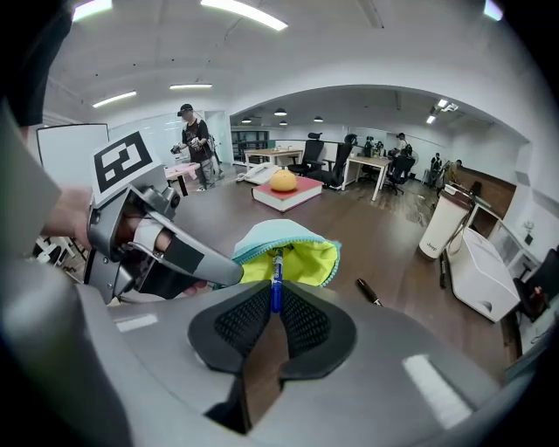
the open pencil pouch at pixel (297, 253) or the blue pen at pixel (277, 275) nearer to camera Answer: the blue pen
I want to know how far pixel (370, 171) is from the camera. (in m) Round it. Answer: approx. 3.24 meters
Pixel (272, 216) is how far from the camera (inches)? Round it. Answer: approx. 16 inches
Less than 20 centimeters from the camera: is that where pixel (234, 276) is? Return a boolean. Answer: true
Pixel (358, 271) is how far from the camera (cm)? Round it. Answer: approx. 23 centimeters
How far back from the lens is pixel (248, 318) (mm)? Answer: approx. 77 millimeters
